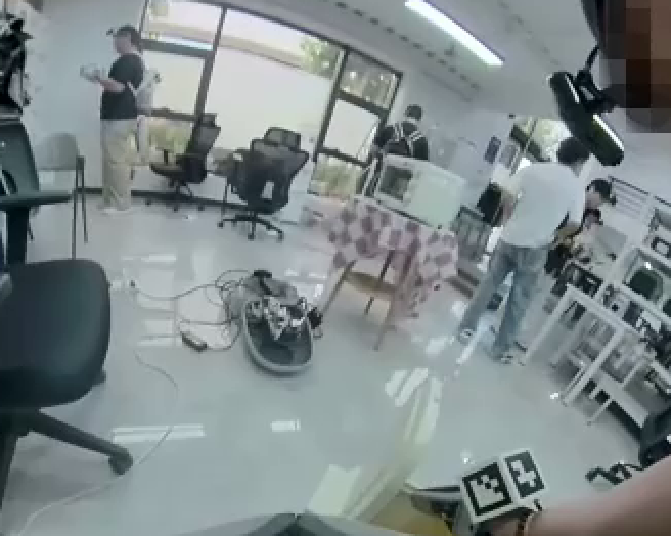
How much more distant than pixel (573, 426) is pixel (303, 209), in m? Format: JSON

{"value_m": 2.74}

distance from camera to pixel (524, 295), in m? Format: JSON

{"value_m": 2.16}

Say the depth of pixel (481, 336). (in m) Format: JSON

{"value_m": 2.64}

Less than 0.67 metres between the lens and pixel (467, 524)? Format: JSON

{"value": true}

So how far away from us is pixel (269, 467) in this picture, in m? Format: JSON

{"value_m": 0.79}

